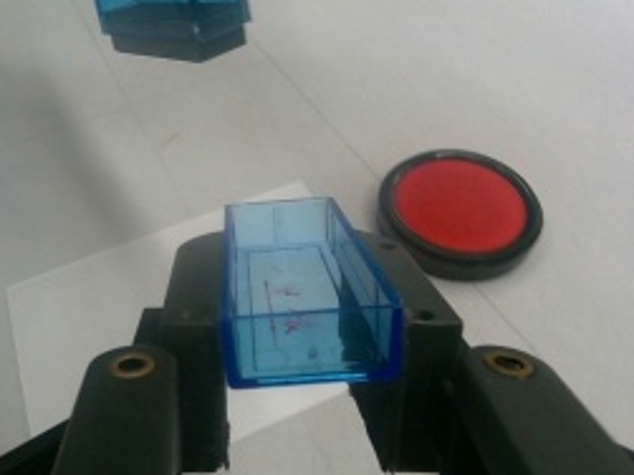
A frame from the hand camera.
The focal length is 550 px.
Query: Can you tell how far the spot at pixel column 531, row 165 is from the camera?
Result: Estimated at 11.3 in.
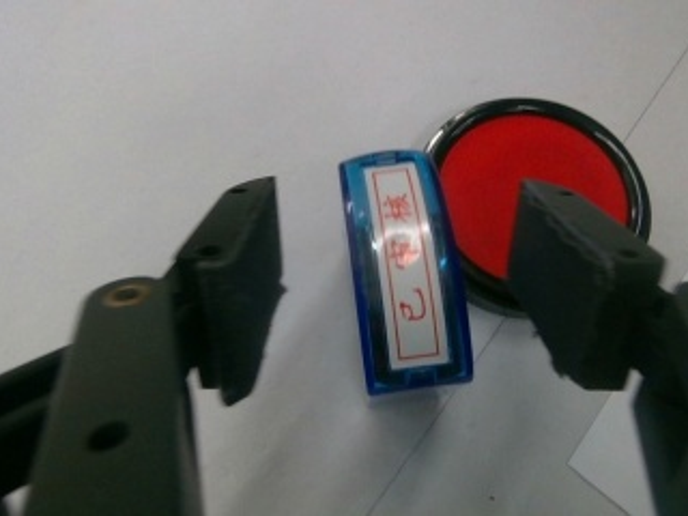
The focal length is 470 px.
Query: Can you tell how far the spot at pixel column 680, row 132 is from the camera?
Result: Estimated at 5.9 in.
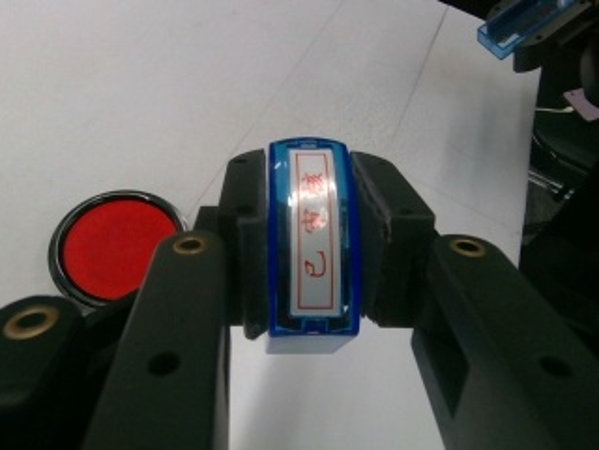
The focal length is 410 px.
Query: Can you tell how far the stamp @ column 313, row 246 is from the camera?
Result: Estimated at 3.6 in.
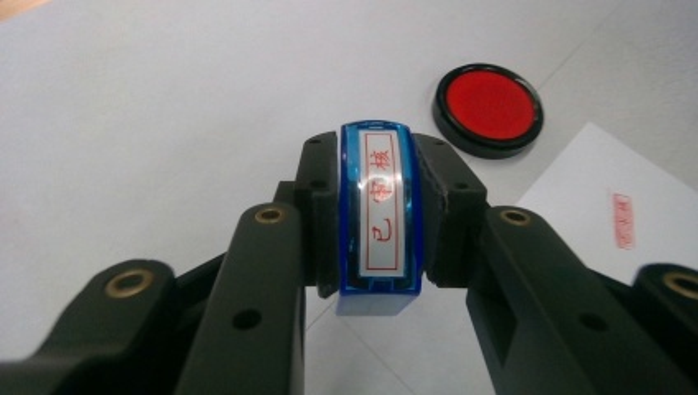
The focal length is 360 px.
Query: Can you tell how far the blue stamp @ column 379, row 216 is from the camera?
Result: Estimated at 3.7 in.
